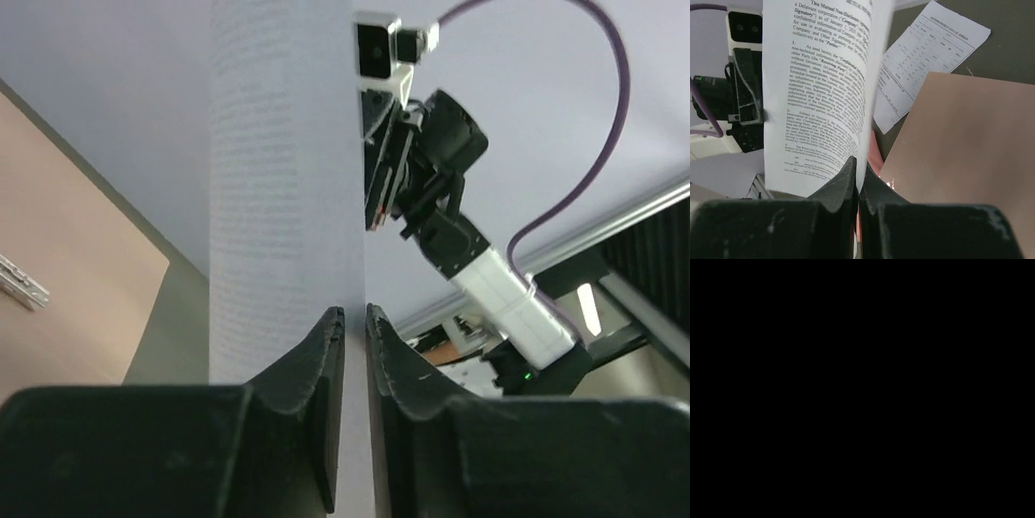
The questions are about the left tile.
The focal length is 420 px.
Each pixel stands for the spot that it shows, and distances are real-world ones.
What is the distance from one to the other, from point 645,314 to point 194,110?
4095mm

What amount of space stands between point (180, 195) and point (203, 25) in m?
0.242

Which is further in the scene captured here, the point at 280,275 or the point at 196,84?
the point at 196,84

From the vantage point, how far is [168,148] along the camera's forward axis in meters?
0.613

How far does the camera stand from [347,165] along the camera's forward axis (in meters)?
0.151

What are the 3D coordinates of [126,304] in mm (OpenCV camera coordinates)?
(-259, 52, 484)

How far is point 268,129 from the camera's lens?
0.529 ft

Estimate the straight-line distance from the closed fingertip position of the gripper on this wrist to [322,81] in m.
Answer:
0.085

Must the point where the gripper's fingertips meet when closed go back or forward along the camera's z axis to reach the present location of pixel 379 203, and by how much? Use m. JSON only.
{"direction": "forward", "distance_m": 0.173}

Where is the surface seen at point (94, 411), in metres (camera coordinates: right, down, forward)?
(-0.020, 0.012, 0.033)

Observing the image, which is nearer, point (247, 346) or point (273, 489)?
point (273, 489)

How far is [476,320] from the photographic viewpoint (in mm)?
1024

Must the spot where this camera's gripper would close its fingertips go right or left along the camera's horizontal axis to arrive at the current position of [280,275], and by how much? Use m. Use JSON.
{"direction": "left", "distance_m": 0.028}

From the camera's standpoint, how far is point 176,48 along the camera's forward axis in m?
0.554

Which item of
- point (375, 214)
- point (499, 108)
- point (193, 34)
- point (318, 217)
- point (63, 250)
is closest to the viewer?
point (318, 217)

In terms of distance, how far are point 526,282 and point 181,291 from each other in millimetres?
463

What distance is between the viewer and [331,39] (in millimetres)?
151

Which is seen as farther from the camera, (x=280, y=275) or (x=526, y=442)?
(x=280, y=275)

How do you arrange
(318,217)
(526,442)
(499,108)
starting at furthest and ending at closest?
(499,108) → (318,217) → (526,442)

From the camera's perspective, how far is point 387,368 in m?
0.088

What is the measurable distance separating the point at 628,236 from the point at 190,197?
3.885 m

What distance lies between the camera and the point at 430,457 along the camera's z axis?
38mm

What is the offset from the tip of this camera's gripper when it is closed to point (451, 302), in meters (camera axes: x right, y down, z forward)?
(0.212, 0.072, 0.744)

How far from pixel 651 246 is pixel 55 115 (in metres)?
3.934

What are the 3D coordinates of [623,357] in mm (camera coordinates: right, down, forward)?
(2377, 852, 3626)

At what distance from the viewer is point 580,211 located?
2.728ft

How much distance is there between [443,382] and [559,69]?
729mm
